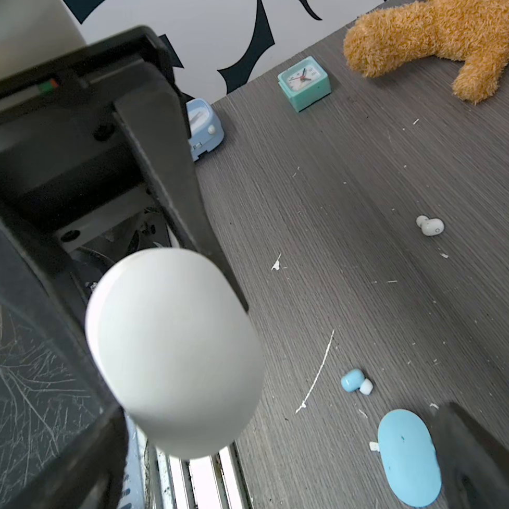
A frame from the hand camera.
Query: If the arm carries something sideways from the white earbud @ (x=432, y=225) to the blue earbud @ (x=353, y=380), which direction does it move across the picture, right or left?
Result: Left.
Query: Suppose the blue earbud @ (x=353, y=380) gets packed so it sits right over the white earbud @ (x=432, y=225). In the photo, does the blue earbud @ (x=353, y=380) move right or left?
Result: Right.
